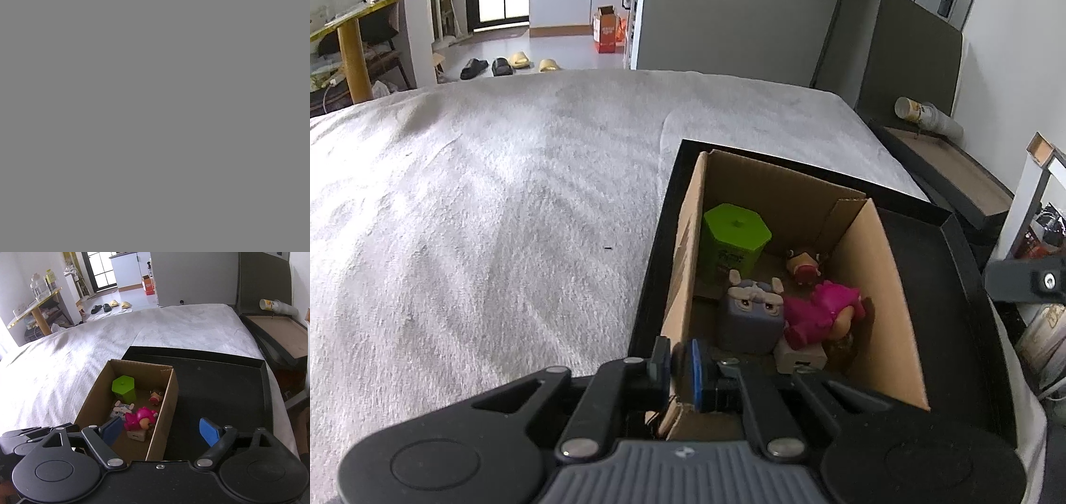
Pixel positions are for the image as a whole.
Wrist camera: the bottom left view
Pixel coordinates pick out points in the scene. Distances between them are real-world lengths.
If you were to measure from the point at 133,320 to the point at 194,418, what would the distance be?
476 mm

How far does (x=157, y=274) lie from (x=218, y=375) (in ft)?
4.15

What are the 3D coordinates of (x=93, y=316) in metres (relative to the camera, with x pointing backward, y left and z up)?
(-1.665, 0.758, 0.769)

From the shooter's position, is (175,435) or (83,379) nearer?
(175,435)

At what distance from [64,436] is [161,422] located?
0.522ft

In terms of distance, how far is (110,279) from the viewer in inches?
92.46

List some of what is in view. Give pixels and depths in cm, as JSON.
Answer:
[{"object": "shallow black tray", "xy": [221, 394], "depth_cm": 29.7}, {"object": "small white block", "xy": [137, 435], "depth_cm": 24.7}, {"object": "pink doll", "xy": [141, 418], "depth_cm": 23.2}]

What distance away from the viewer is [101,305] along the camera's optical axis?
1788mm

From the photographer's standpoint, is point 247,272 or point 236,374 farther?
point 247,272

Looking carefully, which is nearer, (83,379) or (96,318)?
(83,379)

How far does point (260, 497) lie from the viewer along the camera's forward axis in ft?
0.10

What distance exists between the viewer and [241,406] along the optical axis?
27.0 centimetres

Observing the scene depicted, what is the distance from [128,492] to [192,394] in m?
0.28

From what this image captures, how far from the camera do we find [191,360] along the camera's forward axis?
1.240 feet

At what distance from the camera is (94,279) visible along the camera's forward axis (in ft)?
7.50

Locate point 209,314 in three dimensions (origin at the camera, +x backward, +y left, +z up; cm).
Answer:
(-52.7, -20.9, 24.8)

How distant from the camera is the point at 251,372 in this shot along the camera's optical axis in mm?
321

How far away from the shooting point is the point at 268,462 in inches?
1.80
